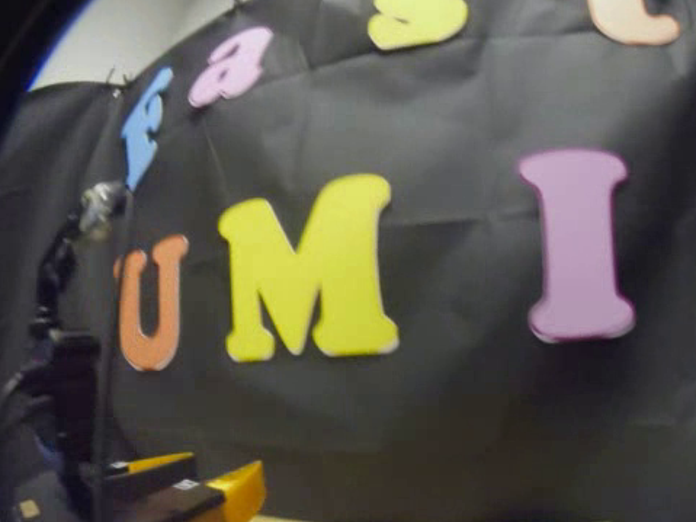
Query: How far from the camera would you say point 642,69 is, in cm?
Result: Depth: 62.2 cm.
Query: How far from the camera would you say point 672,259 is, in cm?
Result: Depth: 58.7 cm.
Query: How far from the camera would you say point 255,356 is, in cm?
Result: Depth: 79.2 cm.
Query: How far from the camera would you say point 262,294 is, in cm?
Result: Depth: 79.7 cm.
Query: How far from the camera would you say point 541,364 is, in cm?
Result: Depth: 63.0 cm.
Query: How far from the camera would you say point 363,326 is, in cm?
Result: Depth: 73.4 cm.
